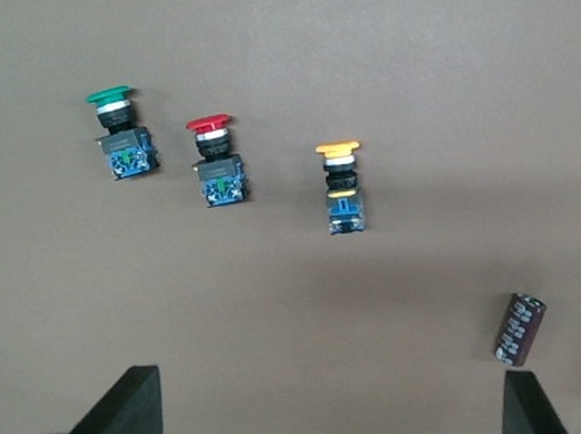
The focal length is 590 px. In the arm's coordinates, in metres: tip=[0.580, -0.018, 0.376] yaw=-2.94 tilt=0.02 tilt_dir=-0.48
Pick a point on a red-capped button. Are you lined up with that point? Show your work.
Red-capped button: pixel (199, 125)
Where the gripper would land: (367, 195)
Error right in the image ≈ -0.144 m
Error up in the image ≈ 0.066 m
Image right, in the arm's axes = (cos(yaw), sin(yaw)) = (cos(-2.94), sin(-2.94)) = (-0.980, -0.200)
Image up, in the arm's axes = (-sin(yaw), cos(yaw)) = (0.200, -0.980)
Move = error right · image right + error up · image up = -0.144 · (-0.980, -0.200) + 0.066 · (0.200, -0.980) = (0.154, -0.036) m
Target = tip + move = (0.580, -0.018) + (0.154, -0.036) = (0.734, -0.054) m
Length of the move = √(0.154² + (-0.036)²) = 0.158 m
Lined up (within 0.02 m)? 0.158 ≥ 0.02, so no
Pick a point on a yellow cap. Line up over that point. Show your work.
Yellow cap: pixel (344, 148)
Where the gripper would land: (367, 195)
Error right in the image ≈ -0.019 m
Error up in the image ≈ 0.046 m
Image right, in the arm's axes = (cos(yaw), sin(yaw)) = (cos(-2.94), sin(-2.94)) = (-0.980, -0.200)
Image up, in the arm's axes = (-sin(yaw), cos(yaw)) = (0.200, -0.980)
Move = error right · image right + error up · image up = -0.019 · (-0.980, -0.200) + 0.046 · (0.200, -0.980) = (0.028, -0.041) m
Target = tip + move = (0.580, -0.018) + (0.028, -0.041) = (0.608, -0.059) m
Length of the move = √(0.028² + (-0.041)²) = 0.050 m
Lined up before the move (within 0.02 m)? 0.050 ≥ 0.02, so no
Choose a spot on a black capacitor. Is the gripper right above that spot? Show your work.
Black capacitor: pixel (525, 312)
Where the gripper would land: (367, 195)
Error right in the image ≈ 0.143 m
Error up in the image ≈ -0.107 m
Image right, in the arm's axes = (cos(yaw), sin(yaw)) = (cos(-2.94), sin(-2.94)) = (-0.980, -0.200)
Image up, in the arm's axes = (-sin(yaw), cos(yaw)) = (0.200, -0.980)
Move = error right · image right + error up · image up = 0.143 · (-0.980, -0.200) + (-0.107) · (0.200, -0.980) = (-0.162, 0.076) m
Target = tip + move = (0.580, -0.018) + (-0.162, 0.076) = (0.418, 0.058) m
Length of the move = √((-0.162)² + 0.076²) = 0.179 m
Lined up (within 0.02 m)? 0.179 ≥ 0.02, so no
